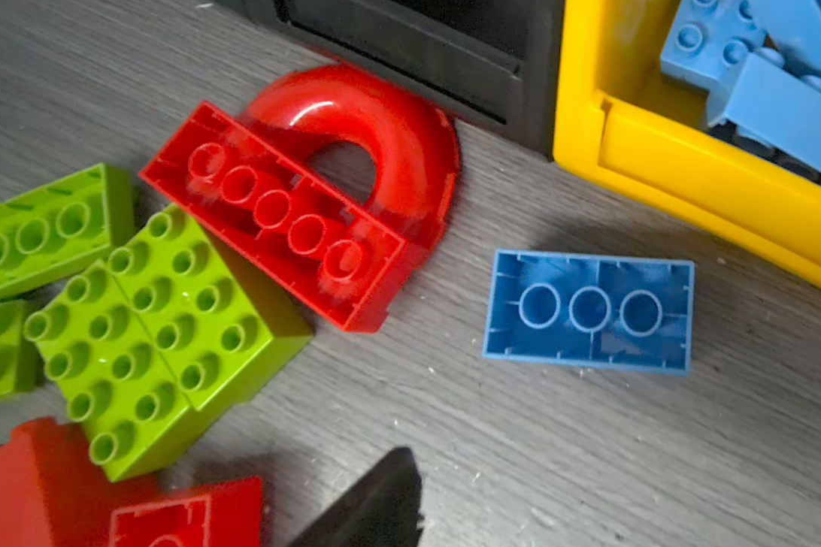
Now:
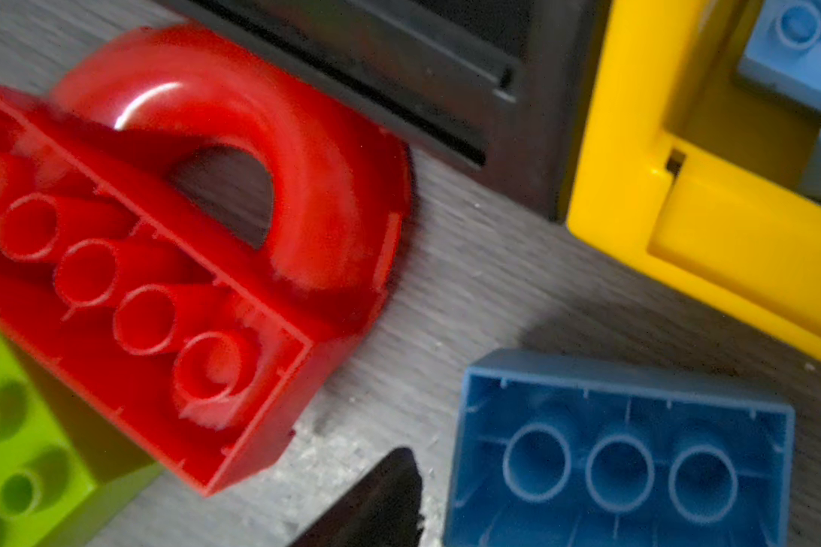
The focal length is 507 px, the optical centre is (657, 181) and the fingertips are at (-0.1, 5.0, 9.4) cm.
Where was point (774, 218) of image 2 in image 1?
[666, 136]
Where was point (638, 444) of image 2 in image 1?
[601, 291]
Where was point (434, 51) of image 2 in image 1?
[477, 60]
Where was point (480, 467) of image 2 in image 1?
[505, 311]
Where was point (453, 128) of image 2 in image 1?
[487, 105]
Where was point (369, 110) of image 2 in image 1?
[439, 100]
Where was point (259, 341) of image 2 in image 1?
[371, 246]
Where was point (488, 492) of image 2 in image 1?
[510, 327]
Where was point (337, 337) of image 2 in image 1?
[417, 243]
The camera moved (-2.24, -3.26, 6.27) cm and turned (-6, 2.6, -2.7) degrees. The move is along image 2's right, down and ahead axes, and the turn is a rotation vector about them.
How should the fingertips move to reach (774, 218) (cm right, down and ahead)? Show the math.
Same point in image 1: (666, 136)
Lens distortion: small
Corrected for the turn = (666, 136) rotated by (6, -2.6, 2.7) degrees = (646, 82)
Parallax in y = 82 - 218 = -136 px
Pixels from centre = 82 - 181 = -99 px
Depth = (focal length * move down - pixels from centre * move ahead) / parallax = (507 * (-3.26) - (-99) * 6.27) / (-136) = (-1652.82 - (-620.73)) / (-136) = -1032.09 / (-136) = 7.6 cm
Right of the camera = (x - centre x) * depth / focal length = (774 - 657) * 7.6 / 507 = 1.8 cm
Down from the camera = (y - centre y) * depth / focal length = (218 - 181) * 7.6 / 507 = 0.6 cm
Offset = (right, down, depth) - fingertips = (1.8, 0.6, 7.6) - (-0.1, 5.0, 9.4) = (1.9, -4.4, -1.8) cm
If I closed now, would that point be between the fingertips? no
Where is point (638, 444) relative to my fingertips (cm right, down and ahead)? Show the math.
Same point in image 1: (601, 291)
Lens distortion: small
Corrected for the turn = (601, 291) rotated by (6, -2.6, 2.7) degrees = (575, 234)
Parallax in y = 234 - 444 = -210 px
Pixels from centre = 234 - 181 = 53 px
Depth = (focal length * move down - pixels from centre * move ahead) / parallax = (507 * (-3.26) - 53 * 6.27) / (-210) = (-1652.82 - 332.31) / (-210) = -1985.13 / (-210) = 9.5 cm
Right of the camera ≈ -0.4 cm
Down from the camera ≈ 4.6 cm
Offset = (right, down, depth) - fingertips = (-0.4, 4.6, 9.5) - (-0.1, 5.0, 9.4) = (-0.3, -0.4, 0.1) cm
If I closed now, would that point be between the fingertips? yes
